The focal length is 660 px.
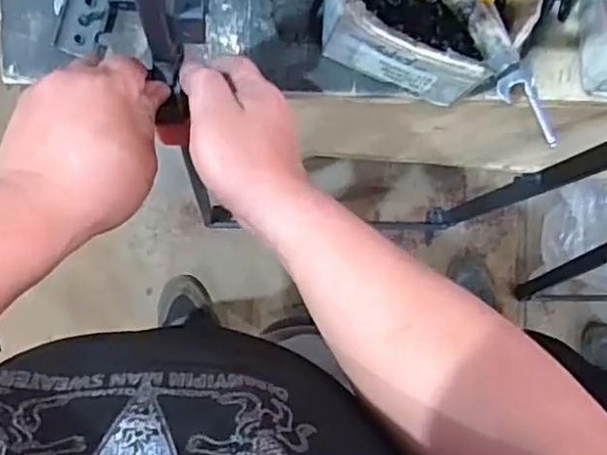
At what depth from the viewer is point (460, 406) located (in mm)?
334

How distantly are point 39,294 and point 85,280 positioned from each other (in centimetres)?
9.0

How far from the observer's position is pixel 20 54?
574 mm

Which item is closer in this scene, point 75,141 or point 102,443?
point 102,443

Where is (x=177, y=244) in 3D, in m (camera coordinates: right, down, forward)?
(-0.261, 0.038, 1.354)

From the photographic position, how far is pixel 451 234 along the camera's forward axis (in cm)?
145.2

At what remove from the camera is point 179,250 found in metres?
1.356

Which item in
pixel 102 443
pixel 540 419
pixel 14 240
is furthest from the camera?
pixel 14 240

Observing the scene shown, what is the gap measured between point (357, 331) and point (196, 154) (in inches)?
5.86

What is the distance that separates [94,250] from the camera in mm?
1291

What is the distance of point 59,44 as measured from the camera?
57.4 cm

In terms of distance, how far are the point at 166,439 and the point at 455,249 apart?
123.2 cm

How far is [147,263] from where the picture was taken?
4.384ft

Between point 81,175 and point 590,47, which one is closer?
point 81,175

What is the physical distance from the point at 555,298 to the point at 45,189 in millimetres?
1354

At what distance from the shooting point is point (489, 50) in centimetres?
53.8

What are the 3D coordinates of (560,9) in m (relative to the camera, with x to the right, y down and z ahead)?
(0.238, -0.199, 0.639)

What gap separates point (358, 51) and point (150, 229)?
86.6cm

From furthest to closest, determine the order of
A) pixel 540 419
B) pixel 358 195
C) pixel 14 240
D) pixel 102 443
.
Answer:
pixel 358 195 → pixel 14 240 → pixel 540 419 → pixel 102 443

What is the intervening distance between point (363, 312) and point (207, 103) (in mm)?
162

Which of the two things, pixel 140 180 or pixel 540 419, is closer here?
pixel 540 419

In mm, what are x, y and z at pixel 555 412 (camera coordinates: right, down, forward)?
(125, 92, 319)
